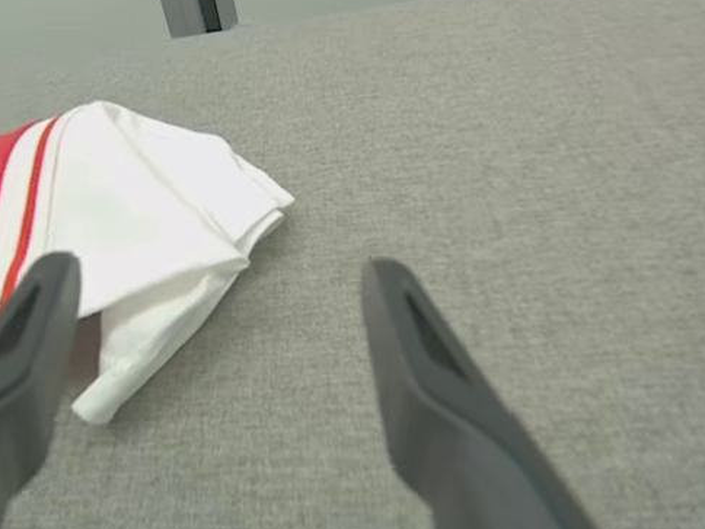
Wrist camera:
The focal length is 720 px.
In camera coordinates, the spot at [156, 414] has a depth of 18 cm.
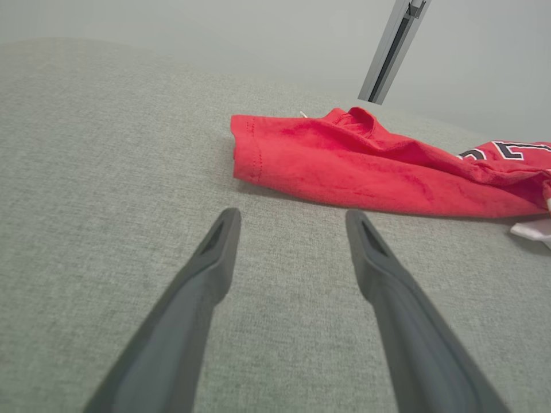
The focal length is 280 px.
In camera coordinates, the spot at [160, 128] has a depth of 24 cm.
